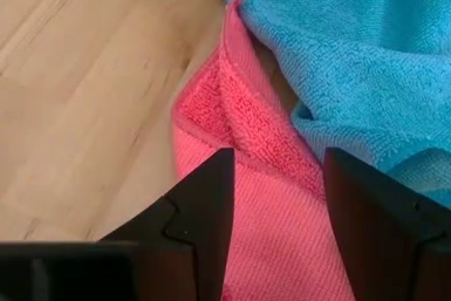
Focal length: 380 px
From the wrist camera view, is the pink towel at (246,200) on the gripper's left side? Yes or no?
yes
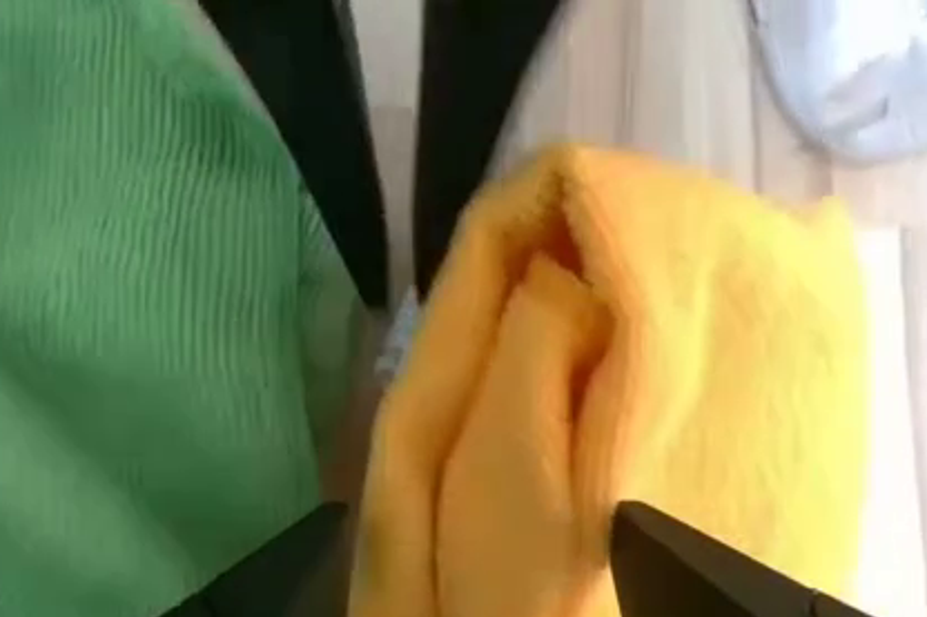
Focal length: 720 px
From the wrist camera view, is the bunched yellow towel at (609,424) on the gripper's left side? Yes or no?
no
